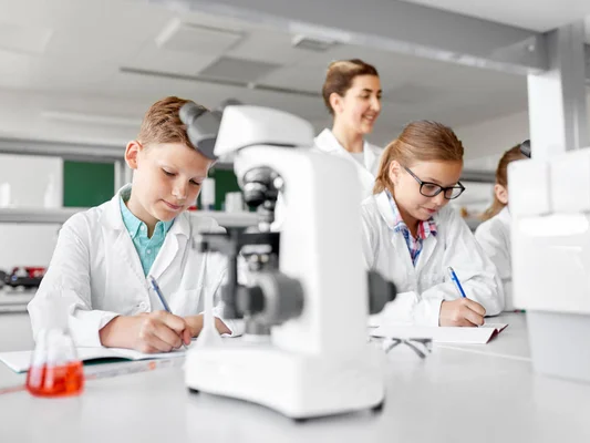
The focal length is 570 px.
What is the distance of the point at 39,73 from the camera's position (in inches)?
193

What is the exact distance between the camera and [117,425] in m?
0.52

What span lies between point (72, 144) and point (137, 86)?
304cm

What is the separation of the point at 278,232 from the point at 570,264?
327mm

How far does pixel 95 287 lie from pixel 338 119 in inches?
59.9

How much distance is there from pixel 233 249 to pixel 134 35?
394 centimetres

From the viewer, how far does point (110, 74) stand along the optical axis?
16.3 ft

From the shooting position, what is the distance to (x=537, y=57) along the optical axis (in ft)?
2.86

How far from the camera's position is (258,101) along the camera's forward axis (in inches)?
227

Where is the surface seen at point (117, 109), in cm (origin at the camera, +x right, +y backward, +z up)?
(-181, -577, 115)

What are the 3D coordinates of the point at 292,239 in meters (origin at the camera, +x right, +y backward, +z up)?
(0.00, -0.55, -0.02)

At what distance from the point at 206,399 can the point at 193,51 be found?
162 inches

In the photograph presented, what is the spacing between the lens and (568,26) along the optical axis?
84 centimetres

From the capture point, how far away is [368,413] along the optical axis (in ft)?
1.78

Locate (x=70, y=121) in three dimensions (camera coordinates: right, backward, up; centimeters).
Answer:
(-222, -557, 99)

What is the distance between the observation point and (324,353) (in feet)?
1.70

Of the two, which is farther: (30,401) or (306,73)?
(306,73)

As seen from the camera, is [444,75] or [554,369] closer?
[554,369]

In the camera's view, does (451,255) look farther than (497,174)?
No

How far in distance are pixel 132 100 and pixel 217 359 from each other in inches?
221

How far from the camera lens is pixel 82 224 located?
54.8 inches

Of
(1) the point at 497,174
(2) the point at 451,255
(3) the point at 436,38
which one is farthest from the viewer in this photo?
(1) the point at 497,174

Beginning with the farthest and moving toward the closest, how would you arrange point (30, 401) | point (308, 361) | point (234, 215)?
point (234, 215)
point (30, 401)
point (308, 361)
